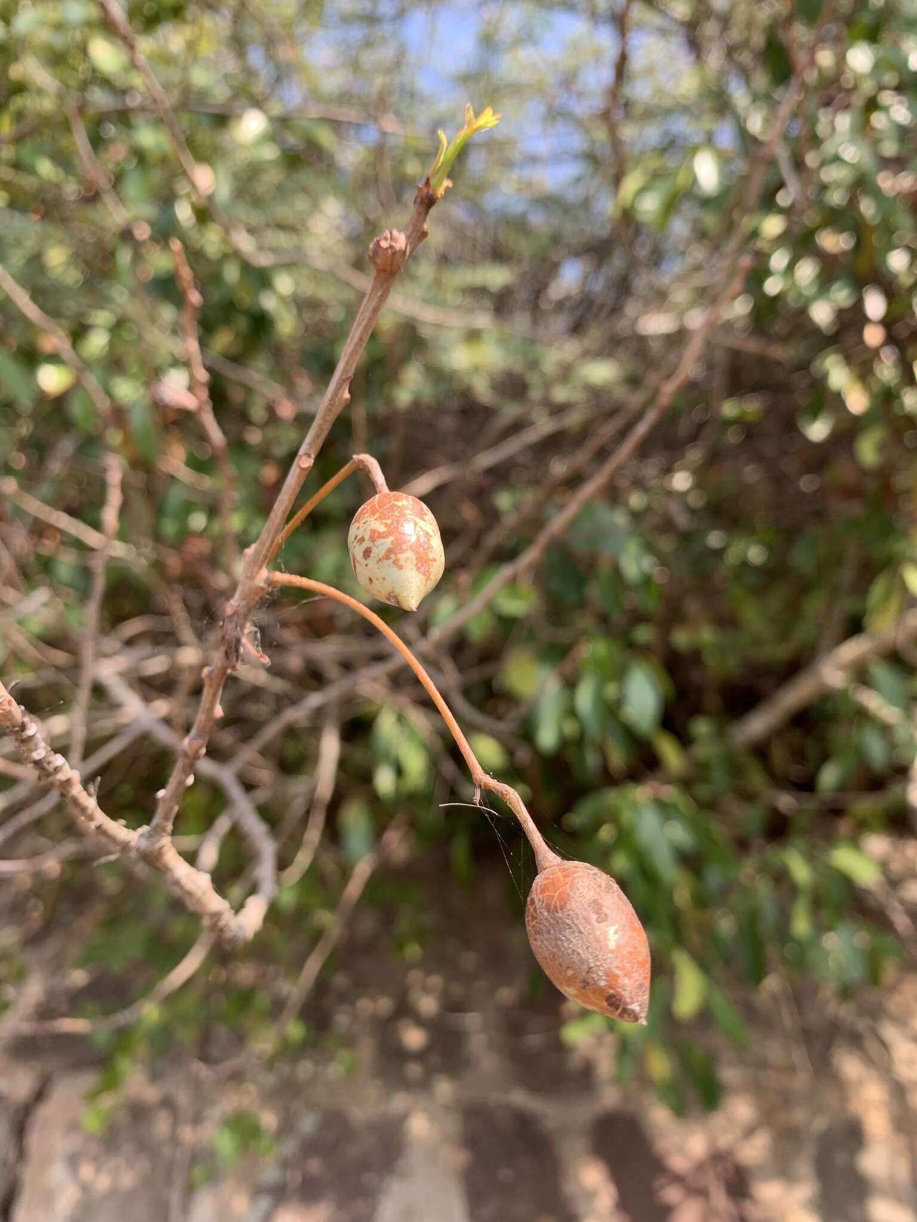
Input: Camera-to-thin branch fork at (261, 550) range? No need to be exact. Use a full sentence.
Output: The thin branch fork at (261, 550) appears at a camera distance of 20 cm.
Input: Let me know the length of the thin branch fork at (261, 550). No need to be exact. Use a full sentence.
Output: Along its longest axis, the thin branch fork at (261, 550) measures 13 cm.
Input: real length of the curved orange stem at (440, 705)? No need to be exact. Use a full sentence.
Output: Along its longest axis, the curved orange stem at (440, 705) measures 7 cm.
